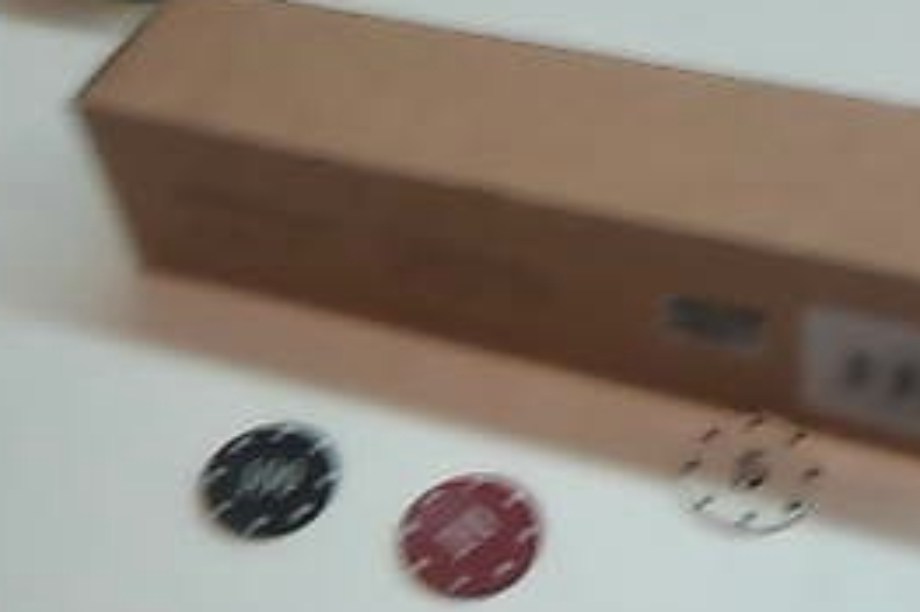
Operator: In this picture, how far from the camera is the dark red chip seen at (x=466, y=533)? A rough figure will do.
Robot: Approx. 17 in
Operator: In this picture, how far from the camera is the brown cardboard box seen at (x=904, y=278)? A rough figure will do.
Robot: Approx. 15 in
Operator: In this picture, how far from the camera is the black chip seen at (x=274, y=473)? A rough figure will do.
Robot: Approx. 18 in
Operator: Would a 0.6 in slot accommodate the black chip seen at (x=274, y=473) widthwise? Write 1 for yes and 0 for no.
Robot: 0
